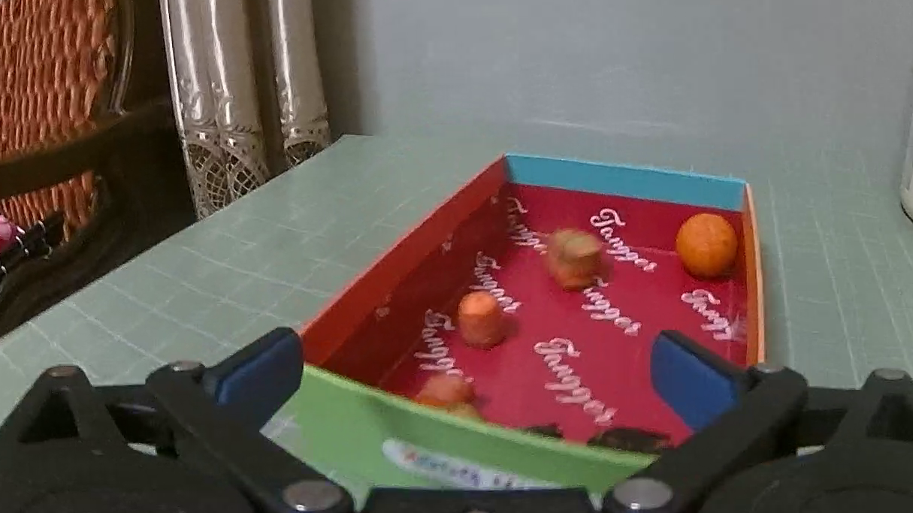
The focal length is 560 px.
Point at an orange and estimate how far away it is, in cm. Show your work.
Location: (708, 239)
Endpoints: (706, 213), (706, 278)
Apparent size = 278 - 213 = 65 px
True size ~ 3.9 cm
Distance from the camera = focal length * true size / apparent size = 560 * 3.9 / 65 = 33.6 cm
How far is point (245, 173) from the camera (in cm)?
60.7
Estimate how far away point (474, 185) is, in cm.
33.9
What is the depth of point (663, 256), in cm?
35.2
